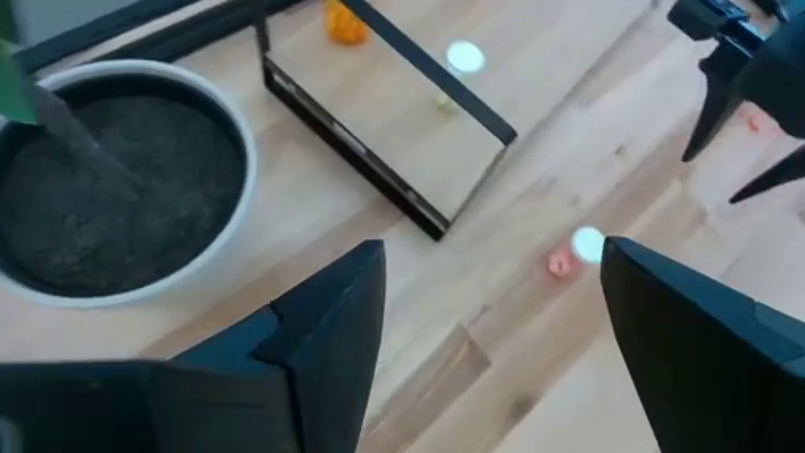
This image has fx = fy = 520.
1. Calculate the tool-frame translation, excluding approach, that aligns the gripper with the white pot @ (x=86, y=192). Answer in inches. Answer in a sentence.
Aligning the claw with the white pot @ (x=86, y=192) in the tool frame takes 7.8 inches to the left and 1.8 inches down.
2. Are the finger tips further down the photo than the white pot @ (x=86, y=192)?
Yes.
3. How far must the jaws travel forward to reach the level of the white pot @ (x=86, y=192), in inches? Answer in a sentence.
To be level with the white pot @ (x=86, y=192), the gripper must still advance 5.8 inches.
